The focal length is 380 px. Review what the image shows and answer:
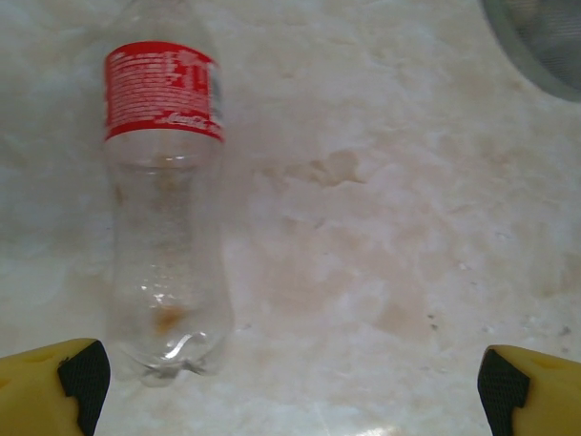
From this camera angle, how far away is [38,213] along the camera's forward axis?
20.6 centimetres

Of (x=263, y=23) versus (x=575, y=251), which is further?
(x=575, y=251)

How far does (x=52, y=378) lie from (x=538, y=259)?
14.37 inches

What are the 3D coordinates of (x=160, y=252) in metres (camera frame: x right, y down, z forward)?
(-0.077, 0.021, 0.224)

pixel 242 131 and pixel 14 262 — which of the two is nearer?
pixel 14 262

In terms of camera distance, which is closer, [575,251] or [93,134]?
[93,134]

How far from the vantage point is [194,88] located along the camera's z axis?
0.186 m

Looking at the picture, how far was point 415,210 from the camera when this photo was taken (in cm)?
29.0

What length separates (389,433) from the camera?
25.0 centimetres

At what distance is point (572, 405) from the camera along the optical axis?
0.210 feet

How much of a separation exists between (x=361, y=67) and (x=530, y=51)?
6.77 inches

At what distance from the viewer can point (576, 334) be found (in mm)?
324

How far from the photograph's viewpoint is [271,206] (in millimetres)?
252

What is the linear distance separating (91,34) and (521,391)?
27.7 centimetres

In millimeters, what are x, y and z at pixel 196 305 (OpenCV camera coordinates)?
(-57, 53, 225)

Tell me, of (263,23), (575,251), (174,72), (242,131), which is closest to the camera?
(174,72)

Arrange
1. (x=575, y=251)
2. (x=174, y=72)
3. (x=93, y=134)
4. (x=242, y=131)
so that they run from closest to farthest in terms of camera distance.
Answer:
(x=174, y=72)
(x=93, y=134)
(x=242, y=131)
(x=575, y=251)

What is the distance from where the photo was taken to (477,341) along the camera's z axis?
0.288 meters

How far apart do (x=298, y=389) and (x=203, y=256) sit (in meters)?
0.103

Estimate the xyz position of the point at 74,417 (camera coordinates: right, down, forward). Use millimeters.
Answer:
(-47, 44, 81)

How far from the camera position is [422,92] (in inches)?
12.37

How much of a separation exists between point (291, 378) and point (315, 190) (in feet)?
0.412

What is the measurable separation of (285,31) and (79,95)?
150 millimetres
